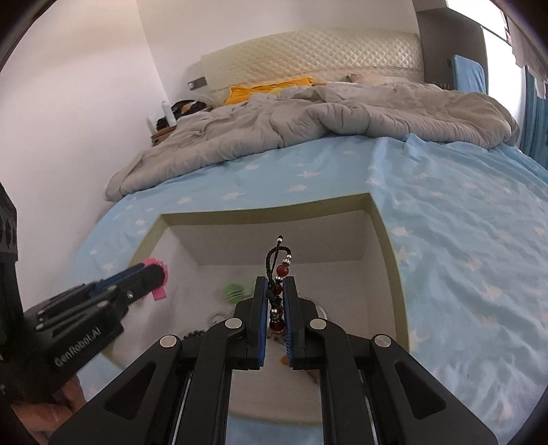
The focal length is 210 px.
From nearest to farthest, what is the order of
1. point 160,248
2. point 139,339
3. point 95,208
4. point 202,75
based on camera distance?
point 139,339 < point 160,248 < point 95,208 < point 202,75

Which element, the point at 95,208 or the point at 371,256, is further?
the point at 95,208

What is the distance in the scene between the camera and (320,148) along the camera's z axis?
0.489m

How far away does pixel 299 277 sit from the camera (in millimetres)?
252

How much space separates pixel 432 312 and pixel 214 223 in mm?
267

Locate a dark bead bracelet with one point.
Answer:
(279,270)

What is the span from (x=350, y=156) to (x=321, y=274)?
0.310 m

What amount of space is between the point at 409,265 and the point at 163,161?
0.715 m

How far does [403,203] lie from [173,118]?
151.1 cm

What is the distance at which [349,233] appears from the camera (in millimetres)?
207

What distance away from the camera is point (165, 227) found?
238mm

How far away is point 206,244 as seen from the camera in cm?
25.6

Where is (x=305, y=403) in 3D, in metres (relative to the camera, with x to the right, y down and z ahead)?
(0.032, 0.166, 0.147)

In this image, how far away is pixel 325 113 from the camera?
18.47 inches

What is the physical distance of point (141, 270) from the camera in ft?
0.428

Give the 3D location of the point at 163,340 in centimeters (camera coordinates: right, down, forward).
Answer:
(-4.1, 4.2, 6.4)

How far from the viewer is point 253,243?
0.240 m

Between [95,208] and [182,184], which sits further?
[95,208]
